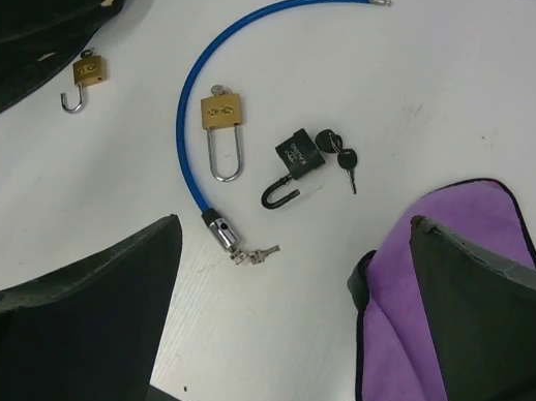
| the small key at (347,158) lateral offset from jaws | right by 6.7 centimetres |
| the black padlock at (298,153) distance from viewpoint | 53.6 centimetres |
| the small key at (347,158) approach depth from the gripper tips | 28.5 centimetres |
| the black padlock at (298,153) offset from gripper (L/R) | right by 0.1 centimetres |
